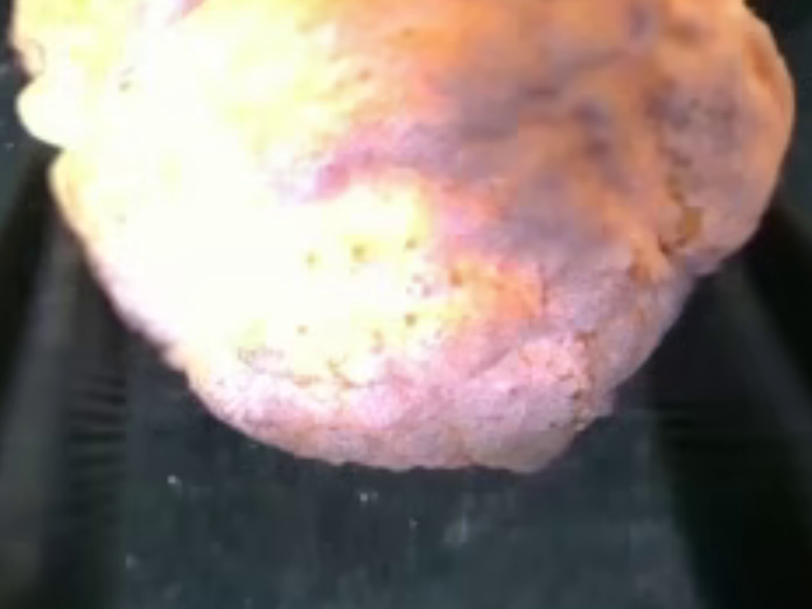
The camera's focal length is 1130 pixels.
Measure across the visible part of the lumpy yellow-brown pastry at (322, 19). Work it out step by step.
Physical span ≈ 6.0 cm
Edge pixels: (15, 19), (754, 19)
Span in the image = 754 - 15 = 739 px
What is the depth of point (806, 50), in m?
0.134
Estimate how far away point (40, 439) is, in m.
0.079
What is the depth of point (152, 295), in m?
0.084
